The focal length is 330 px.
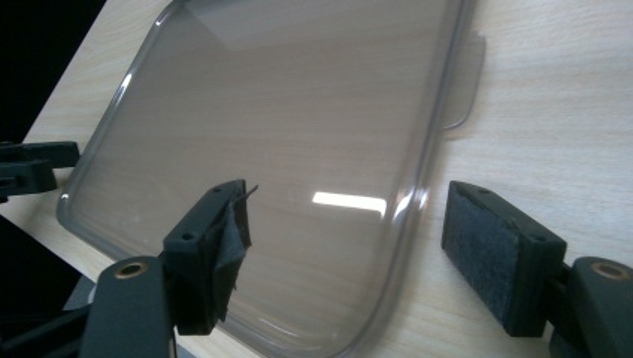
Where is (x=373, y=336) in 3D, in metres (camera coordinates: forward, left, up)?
(0.114, -0.020, -0.056)

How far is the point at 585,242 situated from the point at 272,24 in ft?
0.697

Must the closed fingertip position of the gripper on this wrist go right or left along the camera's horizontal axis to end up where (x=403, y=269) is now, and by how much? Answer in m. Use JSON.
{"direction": "right", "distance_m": 0.023}

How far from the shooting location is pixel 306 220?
0.148 m

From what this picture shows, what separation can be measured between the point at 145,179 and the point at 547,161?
9.24 inches

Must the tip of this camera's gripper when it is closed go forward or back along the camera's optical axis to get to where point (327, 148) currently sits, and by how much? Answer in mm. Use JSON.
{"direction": "forward", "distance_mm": 45}

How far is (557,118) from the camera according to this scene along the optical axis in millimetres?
112

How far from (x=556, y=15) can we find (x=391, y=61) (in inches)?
2.58

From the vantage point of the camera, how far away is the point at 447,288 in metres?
0.108

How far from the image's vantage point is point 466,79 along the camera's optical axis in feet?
0.440

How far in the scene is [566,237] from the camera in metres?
0.098

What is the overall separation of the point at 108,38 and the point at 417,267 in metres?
0.475

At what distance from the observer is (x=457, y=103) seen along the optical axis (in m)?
0.132

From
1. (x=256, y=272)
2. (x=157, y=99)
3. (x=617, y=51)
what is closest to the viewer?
(x=617, y=51)

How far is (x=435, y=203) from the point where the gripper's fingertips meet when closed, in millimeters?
37

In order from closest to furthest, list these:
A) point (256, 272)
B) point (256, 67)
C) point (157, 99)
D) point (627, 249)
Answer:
point (627, 249) → point (256, 272) → point (256, 67) → point (157, 99)

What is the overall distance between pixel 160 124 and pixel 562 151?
25.1 cm

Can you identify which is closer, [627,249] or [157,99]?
[627,249]

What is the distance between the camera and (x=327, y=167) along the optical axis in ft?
0.502

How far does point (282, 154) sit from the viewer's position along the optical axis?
171 millimetres

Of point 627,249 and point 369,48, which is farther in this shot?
point 369,48

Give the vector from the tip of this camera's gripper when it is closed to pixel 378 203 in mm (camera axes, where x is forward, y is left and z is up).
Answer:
(21, -17, -4)

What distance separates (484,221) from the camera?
2.89 inches

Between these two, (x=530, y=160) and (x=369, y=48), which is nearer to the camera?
(x=530, y=160)

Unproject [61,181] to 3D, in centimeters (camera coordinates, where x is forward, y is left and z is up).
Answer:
(30.9, 24.4, -0.2)

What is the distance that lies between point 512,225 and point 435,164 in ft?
0.212

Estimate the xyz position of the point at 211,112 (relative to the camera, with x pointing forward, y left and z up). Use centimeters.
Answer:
(22.2, 7.2, 4.5)
